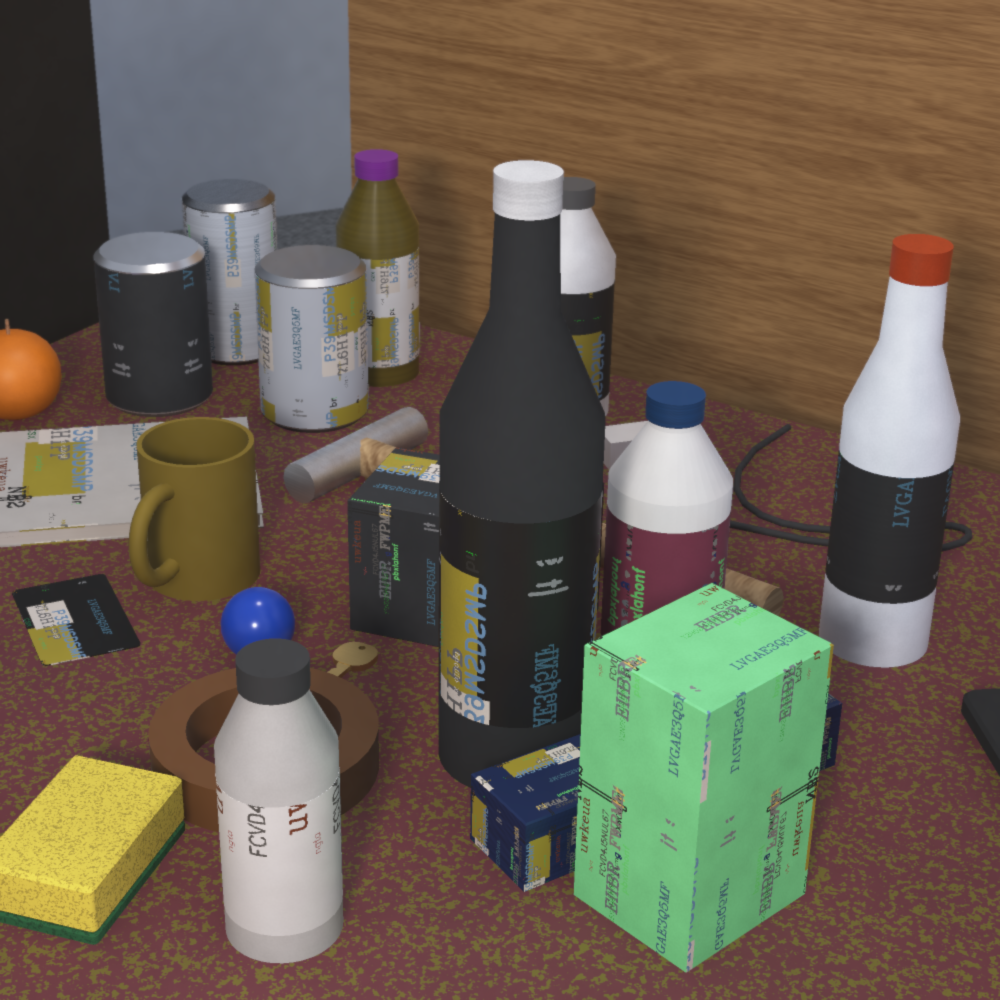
Input: Please report the distance between the lens and the surface at 166,647.
Output: 102.6 cm
Input: With the bottle at 665,510 as zero, what's the depth of the surface at 515,39?
Output: 59.6 cm
Input: Which of the surface at 177,929 and the surface at 416,498 is the camera farther from?
Output: the surface at 416,498
Input: What's the distance from my viewpoint to the surface at 334,29?
Output: 437.6 cm
Input: The surface at 441,669 is less than 70 cm from camera, true? Write 1 for yes and 0 for no.
Output: 0
Input: Compute the depth of the surface at 510,182 in camera coordinates.
Output: 79.6 cm
